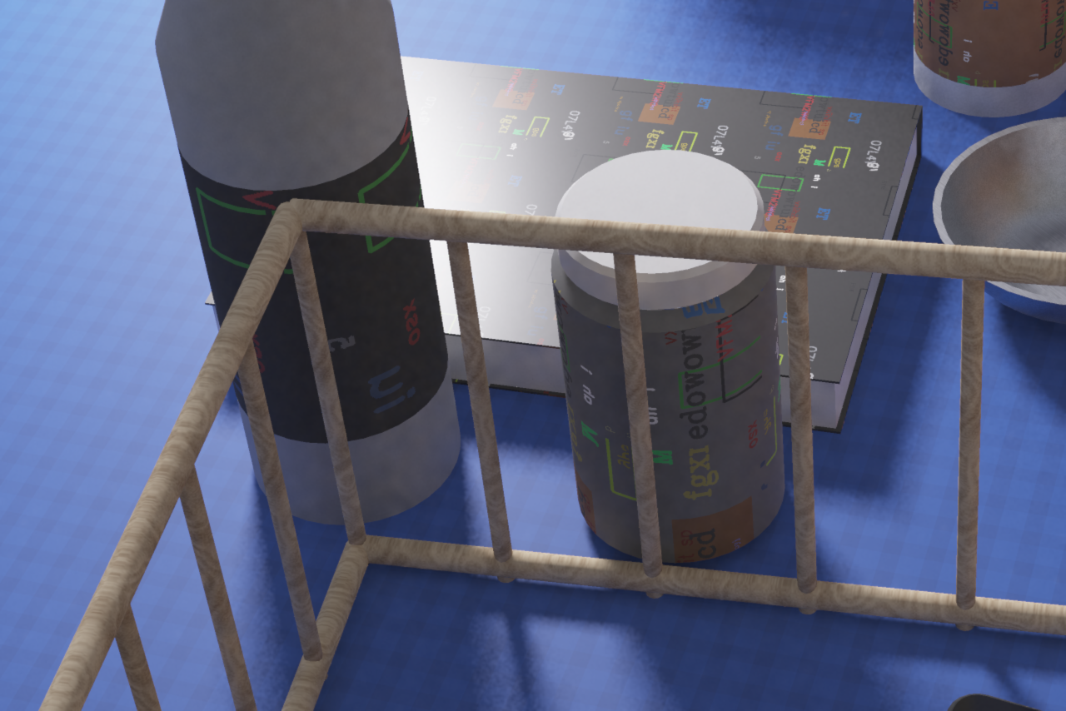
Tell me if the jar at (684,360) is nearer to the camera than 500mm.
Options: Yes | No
No
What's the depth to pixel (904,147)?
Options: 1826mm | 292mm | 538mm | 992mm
992mm
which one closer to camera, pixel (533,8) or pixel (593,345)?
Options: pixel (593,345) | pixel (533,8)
pixel (593,345)
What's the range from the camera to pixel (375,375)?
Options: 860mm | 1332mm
860mm
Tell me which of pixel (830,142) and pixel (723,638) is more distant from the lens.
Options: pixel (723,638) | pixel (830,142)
pixel (830,142)
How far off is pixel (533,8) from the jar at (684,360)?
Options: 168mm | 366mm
366mm
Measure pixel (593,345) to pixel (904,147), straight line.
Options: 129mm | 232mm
232mm
